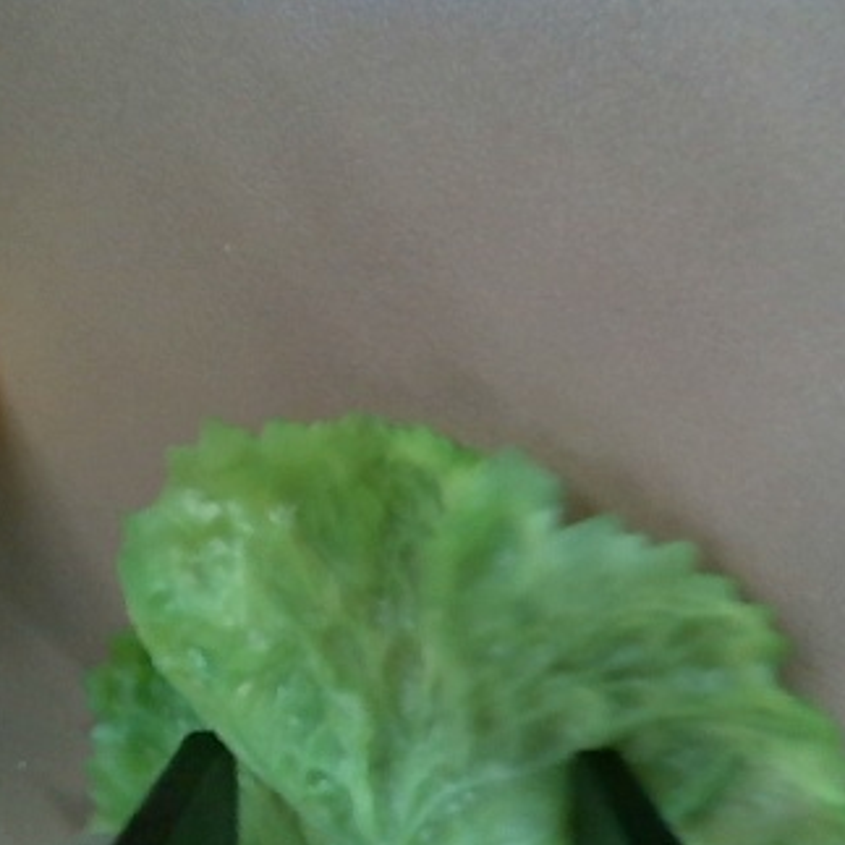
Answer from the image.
In the left-right direction, how far is the lettuce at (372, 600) from the fingers? Use inches. Positive means left.

+0.1

My camera shows the lettuce; should I move up or down in this frame to point straight at it?

up

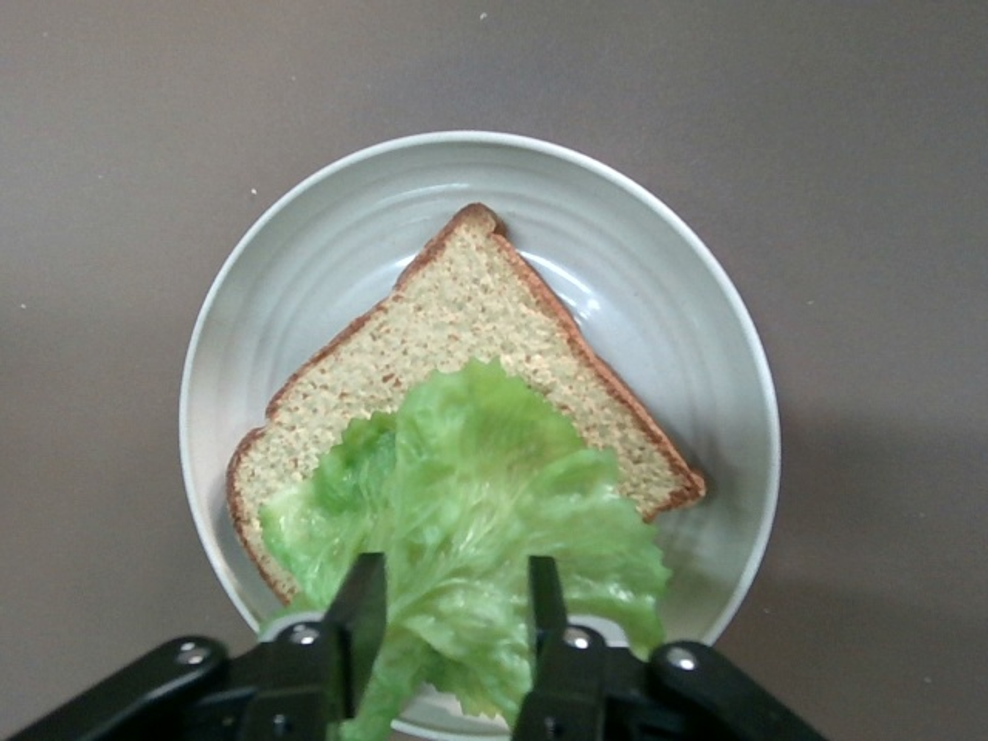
In the left-right direction, how far is the plate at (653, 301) from the fingers? Use inches. Use signs: + is left.

-2.4

My camera shows the plate; should I move up or down in this frame to point straight at it?

up

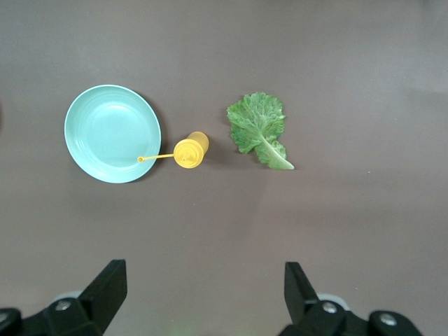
In the left-right direction, how far is the green lettuce leaf from the fingers? Use inches. Use signs: + is left.

-2.9

My camera shows the green lettuce leaf; should I move up or down in this frame to point straight at it?

up

